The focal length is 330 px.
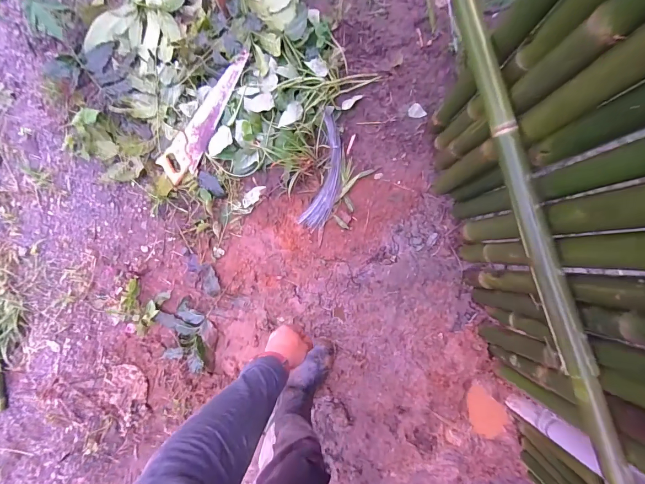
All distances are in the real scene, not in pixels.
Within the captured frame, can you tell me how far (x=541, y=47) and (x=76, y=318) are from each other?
5.260 ft

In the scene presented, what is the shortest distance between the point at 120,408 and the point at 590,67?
1534 mm

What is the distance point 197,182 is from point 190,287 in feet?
1.207

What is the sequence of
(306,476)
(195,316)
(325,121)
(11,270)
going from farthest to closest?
(11,270) > (195,316) > (325,121) > (306,476)

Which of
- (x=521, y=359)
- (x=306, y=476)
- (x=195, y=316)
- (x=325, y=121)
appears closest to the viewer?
(x=306, y=476)

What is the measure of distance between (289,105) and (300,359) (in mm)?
733

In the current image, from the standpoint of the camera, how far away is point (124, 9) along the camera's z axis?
116.1 cm

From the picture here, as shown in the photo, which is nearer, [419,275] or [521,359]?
[521,359]

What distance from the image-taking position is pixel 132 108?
116.0 centimetres

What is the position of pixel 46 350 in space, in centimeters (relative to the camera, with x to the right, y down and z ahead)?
(-110.8, 43.6, 131.5)

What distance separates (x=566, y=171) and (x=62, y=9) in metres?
1.646

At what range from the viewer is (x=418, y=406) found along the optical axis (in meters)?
0.991

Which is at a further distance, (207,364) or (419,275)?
(207,364)

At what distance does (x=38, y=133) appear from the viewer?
128.2 cm

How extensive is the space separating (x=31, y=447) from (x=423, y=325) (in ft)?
5.363

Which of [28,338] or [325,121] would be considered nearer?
[325,121]

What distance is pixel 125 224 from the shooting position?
1.213 metres

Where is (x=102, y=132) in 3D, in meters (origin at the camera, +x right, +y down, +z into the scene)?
(-0.774, -0.386, 1.153)

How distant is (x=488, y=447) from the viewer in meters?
0.980

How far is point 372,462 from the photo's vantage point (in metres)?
1.036

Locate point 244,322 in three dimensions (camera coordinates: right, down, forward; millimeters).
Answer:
(-262, 269, 1102)

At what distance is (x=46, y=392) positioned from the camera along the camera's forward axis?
130.4 centimetres

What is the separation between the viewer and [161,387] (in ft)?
3.876
